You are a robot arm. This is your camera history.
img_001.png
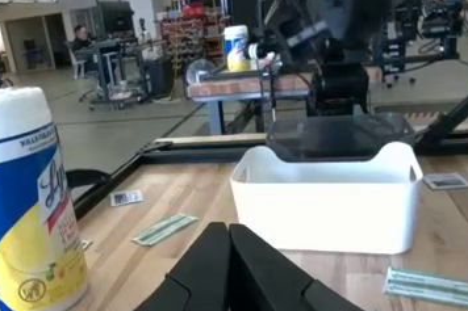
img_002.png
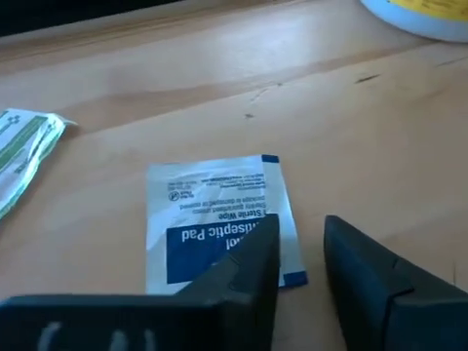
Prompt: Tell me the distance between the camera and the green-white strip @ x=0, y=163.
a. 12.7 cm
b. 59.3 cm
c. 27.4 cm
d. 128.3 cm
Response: a

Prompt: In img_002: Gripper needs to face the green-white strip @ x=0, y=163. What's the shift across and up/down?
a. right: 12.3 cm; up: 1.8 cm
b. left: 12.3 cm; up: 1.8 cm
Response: b

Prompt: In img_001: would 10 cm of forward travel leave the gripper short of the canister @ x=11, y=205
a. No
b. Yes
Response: b

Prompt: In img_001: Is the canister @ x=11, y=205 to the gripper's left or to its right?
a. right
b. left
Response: b

